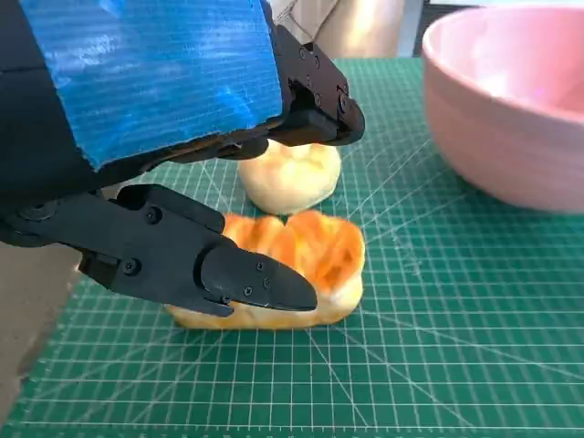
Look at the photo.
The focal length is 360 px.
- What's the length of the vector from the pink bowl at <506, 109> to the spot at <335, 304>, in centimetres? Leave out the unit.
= 13.3
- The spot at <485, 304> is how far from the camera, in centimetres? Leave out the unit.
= 20.6
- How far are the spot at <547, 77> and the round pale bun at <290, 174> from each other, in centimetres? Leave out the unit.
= 23.7
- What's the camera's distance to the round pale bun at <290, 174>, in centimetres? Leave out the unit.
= 24.0
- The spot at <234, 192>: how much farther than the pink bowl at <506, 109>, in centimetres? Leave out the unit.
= 9.8
